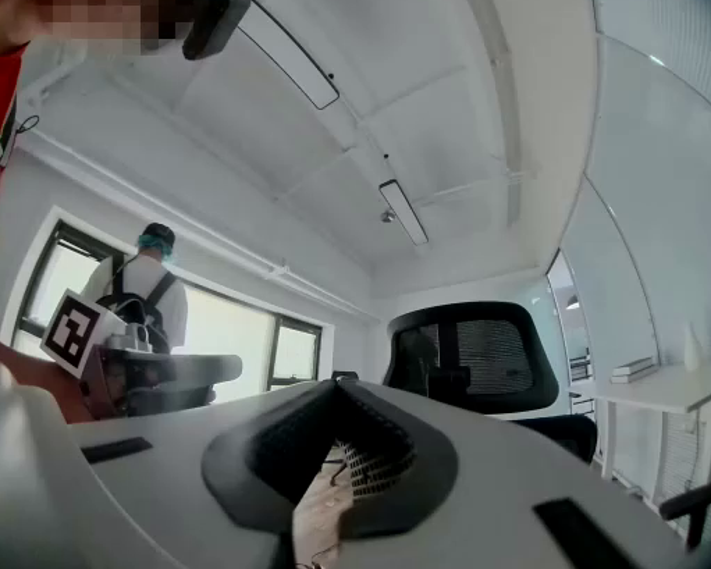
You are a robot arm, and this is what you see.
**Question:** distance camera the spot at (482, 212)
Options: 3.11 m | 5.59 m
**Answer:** 3.11 m

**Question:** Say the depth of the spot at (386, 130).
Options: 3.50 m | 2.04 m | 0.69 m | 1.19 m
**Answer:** 2.04 m

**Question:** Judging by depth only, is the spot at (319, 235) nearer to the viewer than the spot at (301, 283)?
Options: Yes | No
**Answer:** No

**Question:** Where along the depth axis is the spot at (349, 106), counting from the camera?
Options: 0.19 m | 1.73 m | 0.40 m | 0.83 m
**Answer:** 1.73 m

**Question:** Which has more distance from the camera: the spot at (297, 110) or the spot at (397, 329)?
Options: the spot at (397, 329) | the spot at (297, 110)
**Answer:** the spot at (297, 110)

